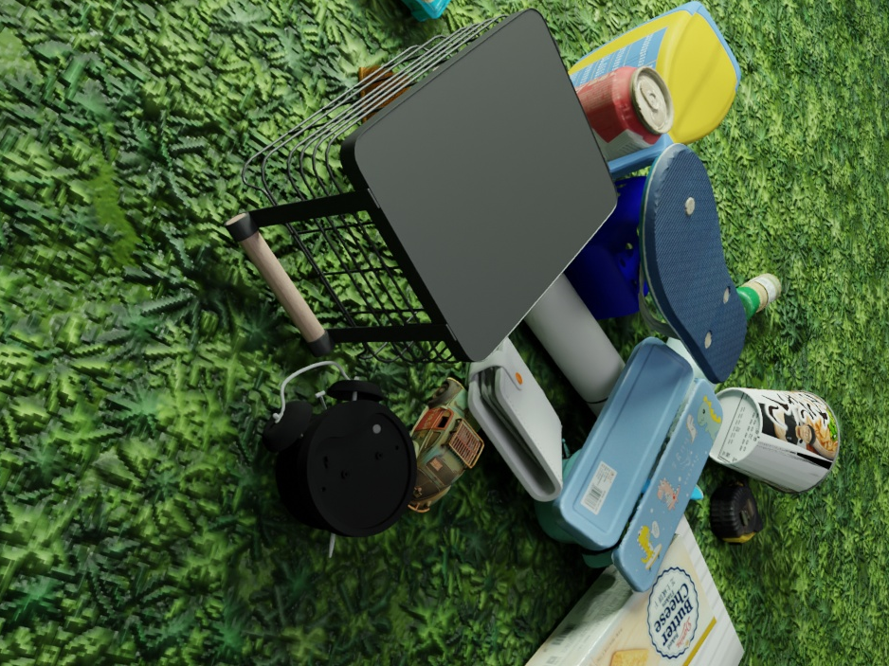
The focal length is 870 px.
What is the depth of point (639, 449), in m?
0.748
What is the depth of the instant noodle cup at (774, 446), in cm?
99.4
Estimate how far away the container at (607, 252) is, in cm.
83.2
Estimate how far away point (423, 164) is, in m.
0.542
